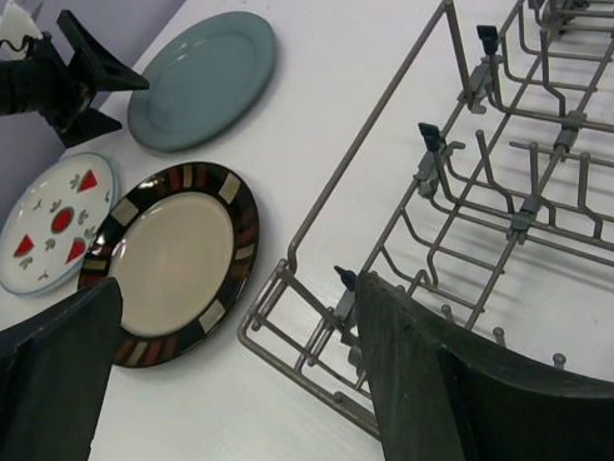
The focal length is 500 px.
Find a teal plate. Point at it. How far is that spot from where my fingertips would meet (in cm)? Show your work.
Where the fingertips would meet: pixel (237, 287), depth ≈ 14.9 cm
Teal plate: pixel (211, 72), depth ≈ 63.4 cm
Ahead = object depth - fingertip depth = 63.4 - 14.9 = 48.5 cm
Right of the fingertips ≈ -5.0 cm
Down from the fingertips ≈ -21.3 cm
Distance = √(ahead² + right² + down²) = √(48.5² + (-5.0)² + (-21.3)²) = 53.2 cm
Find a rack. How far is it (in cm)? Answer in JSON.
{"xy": [582, 0], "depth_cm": 39.0}
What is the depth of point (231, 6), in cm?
69.7
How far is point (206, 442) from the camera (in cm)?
39.7
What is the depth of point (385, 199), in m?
0.424
